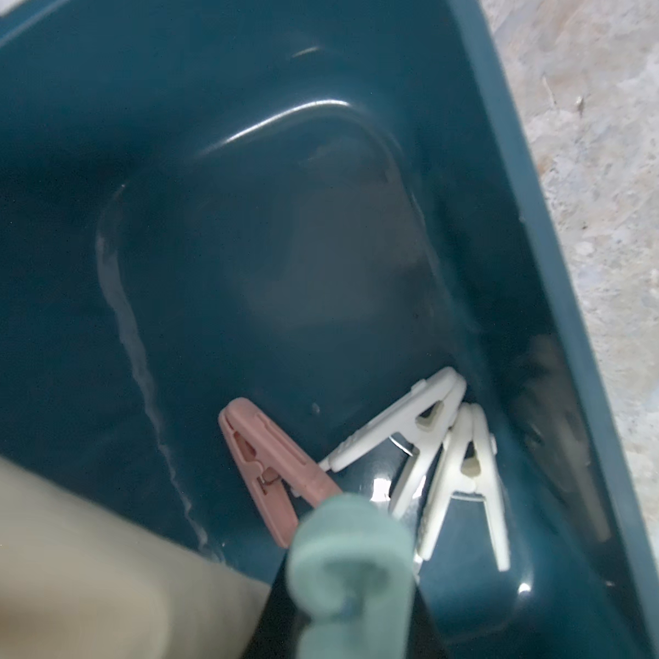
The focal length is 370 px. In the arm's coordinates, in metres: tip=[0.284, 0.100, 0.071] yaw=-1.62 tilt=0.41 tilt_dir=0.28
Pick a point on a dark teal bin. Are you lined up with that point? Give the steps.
Dark teal bin: at (21, 227)
Where the gripper would land: (376, 455)
Gap right in the picture ≈ -0.120 m
Gap up in the picture ≈ 0.080 m
Picture right, in the arm's axes = (cos(yaw), sin(yaw)) = (cos(-1.62), sin(-1.62)) = (-0.049, -0.999)
Picture up, in the arm's axes = (-sin(yaw), cos(yaw)) = (0.999, -0.049)
Move = gap right × picture right + gap up × picture up = -0.120 × (-0.049, -0.999) + 0.080 × (0.999, -0.049) = (0.086, 0.116) m
Goal = tip + move = (0.284, 0.100) + (0.086, 0.116) = (0.370, 0.216) m
Length of the move = √(0.086² + 0.116²) = 0.144 m
Lined up (within 0.02 m)? 0.144 ≥ 0.02, so no
